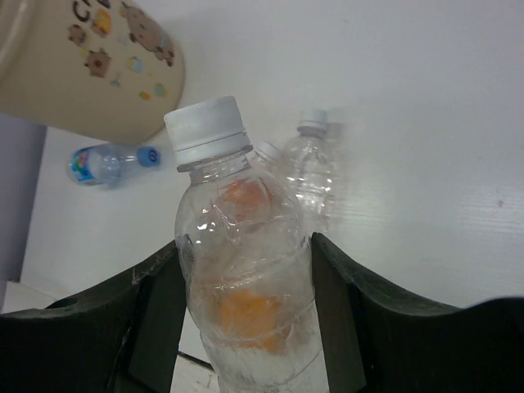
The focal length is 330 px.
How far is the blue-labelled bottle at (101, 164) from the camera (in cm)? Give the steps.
Actual span: about 14.0 cm
Opposite edges: (68, 163), (156, 168)
Apparent span = sqrt((156 - 68)^2 + (168 - 163)^2) = 88 px
Distance from the camera = focal length * actual span / apparent span = 330 * 14.0 / 88 = 52.5 cm
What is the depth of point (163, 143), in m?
0.519
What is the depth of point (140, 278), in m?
0.092
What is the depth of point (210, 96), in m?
0.486
